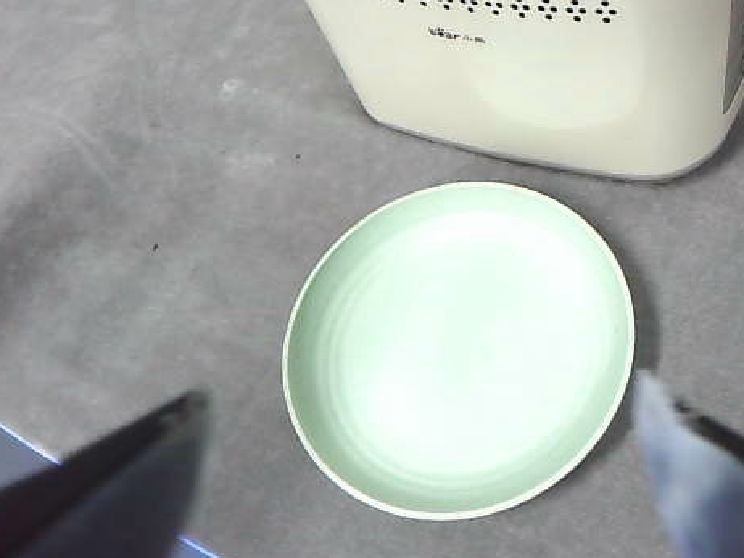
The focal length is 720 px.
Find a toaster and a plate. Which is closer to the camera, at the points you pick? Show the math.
Toaster: at (570, 26), depth ≈ 33.4 cm
Plate: at (459, 344), depth ≈ 42.1 cm
Comparison: 33.4 < 42.1
Answer: toaster
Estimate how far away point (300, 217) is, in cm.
50.5
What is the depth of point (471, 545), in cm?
37.2
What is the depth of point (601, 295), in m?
0.40
